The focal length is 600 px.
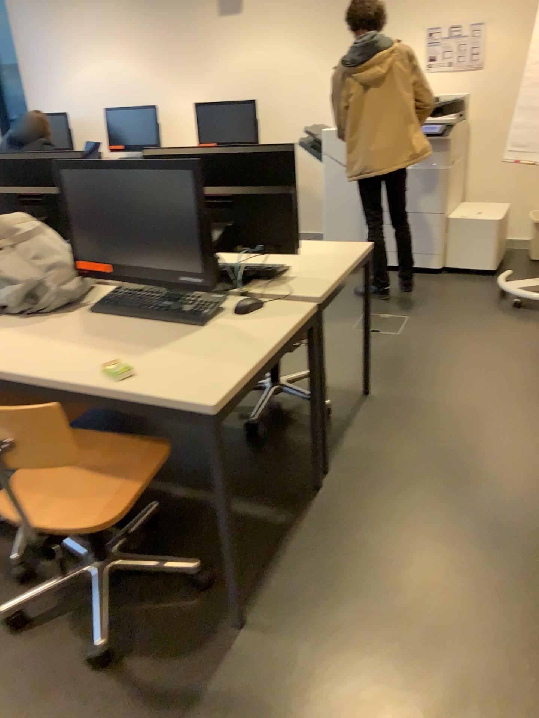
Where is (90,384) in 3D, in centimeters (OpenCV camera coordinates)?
(-47, 9, 157)

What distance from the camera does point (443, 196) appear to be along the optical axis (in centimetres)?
422

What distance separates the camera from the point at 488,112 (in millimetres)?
4516

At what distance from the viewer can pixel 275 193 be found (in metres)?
2.12

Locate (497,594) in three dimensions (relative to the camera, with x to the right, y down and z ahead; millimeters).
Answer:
(659, 703, 1720)

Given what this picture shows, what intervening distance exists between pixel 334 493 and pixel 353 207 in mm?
2937

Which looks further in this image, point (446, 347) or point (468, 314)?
point (468, 314)

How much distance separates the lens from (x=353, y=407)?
2744 mm

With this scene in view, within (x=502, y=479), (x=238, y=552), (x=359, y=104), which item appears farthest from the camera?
(x=359, y=104)

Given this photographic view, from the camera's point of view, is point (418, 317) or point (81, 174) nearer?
point (81, 174)

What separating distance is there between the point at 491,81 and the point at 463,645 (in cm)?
414

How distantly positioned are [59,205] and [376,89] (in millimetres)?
1952

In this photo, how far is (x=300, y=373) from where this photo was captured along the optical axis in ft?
10.1

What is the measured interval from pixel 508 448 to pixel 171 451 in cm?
136

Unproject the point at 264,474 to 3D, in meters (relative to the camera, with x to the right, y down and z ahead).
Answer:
(-0.02, 0.48, 2.32)

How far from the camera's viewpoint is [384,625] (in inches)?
65.1

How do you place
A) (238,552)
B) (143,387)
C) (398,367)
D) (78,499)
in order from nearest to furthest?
1. (143,387)
2. (78,499)
3. (238,552)
4. (398,367)

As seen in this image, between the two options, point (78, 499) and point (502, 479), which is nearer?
point (78, 499)

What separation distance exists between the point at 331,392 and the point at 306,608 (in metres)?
1.28

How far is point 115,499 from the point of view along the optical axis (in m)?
1.61

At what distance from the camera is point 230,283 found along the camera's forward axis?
7.02ft

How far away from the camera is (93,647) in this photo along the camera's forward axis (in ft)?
5.42

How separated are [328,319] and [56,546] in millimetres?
2240
